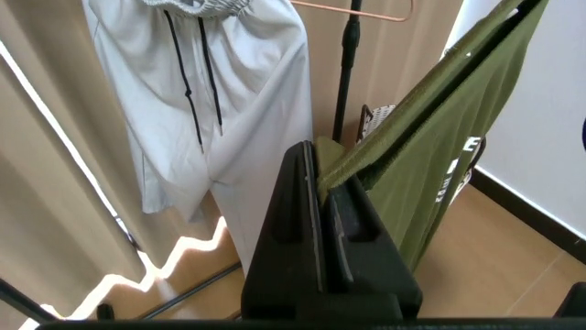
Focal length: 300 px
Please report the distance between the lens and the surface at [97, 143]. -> Close to 0.671 metres.
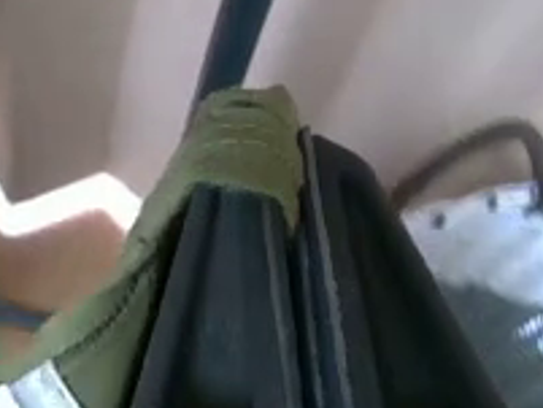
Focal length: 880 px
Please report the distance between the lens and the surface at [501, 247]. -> Close to 0.663 metres.
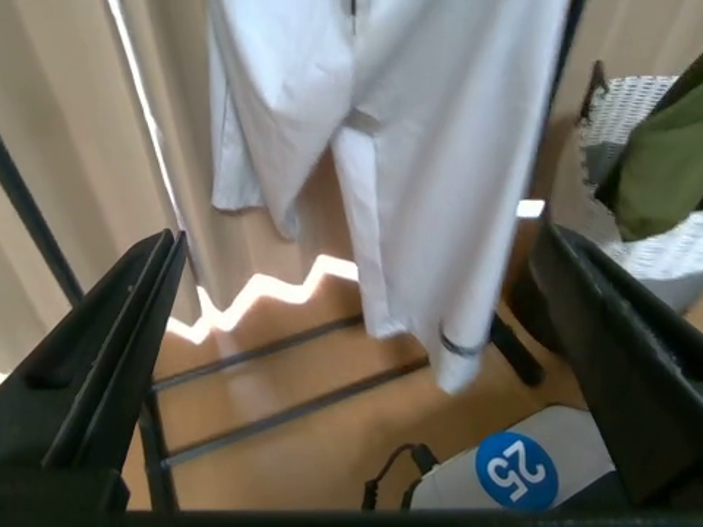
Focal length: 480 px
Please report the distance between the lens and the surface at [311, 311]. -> Close to 1.091 metres.
